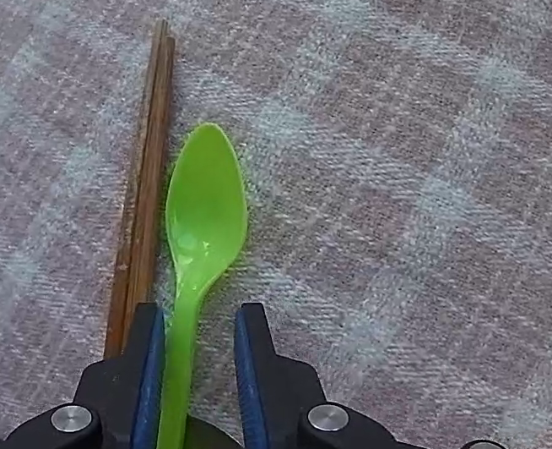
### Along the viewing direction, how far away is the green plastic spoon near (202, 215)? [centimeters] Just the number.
13.5

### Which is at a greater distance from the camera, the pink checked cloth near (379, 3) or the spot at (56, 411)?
pink checked cloth near (379, 3)

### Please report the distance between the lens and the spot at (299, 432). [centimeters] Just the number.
8.0

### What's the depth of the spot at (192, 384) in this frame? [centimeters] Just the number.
13.2

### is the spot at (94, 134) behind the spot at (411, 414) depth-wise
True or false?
true

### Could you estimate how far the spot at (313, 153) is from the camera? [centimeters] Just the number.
13.7

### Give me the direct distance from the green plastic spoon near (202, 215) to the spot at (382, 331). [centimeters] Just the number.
5.5

